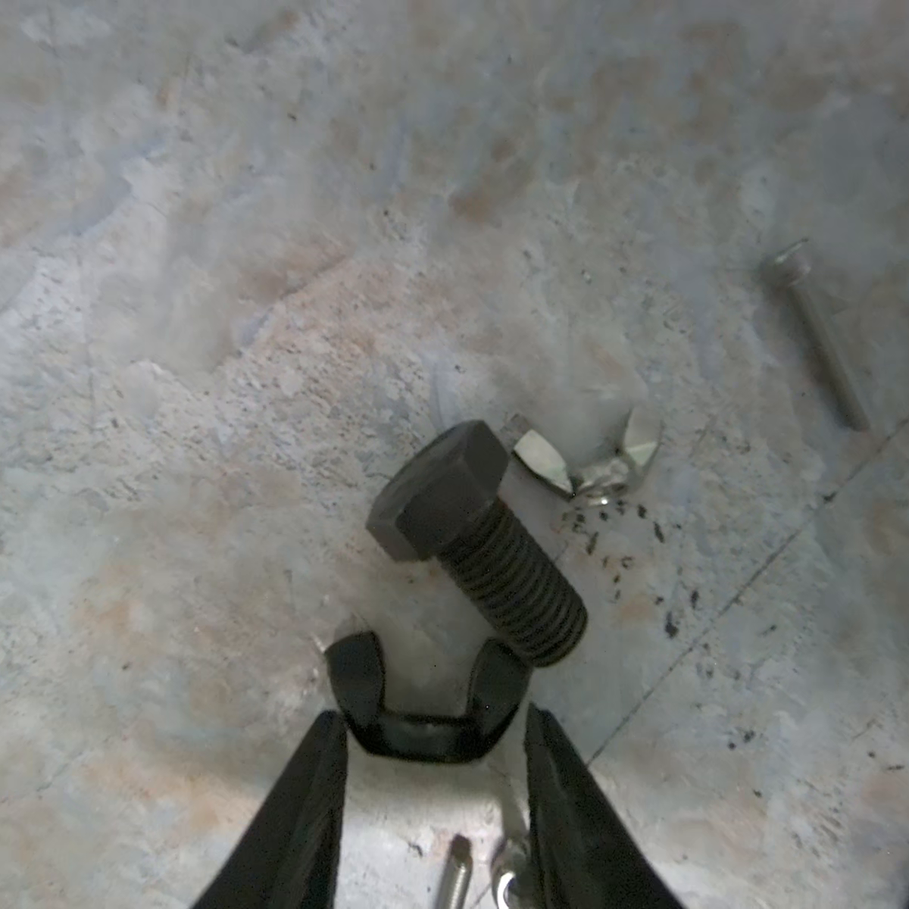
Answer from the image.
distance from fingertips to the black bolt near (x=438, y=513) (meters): 0.04
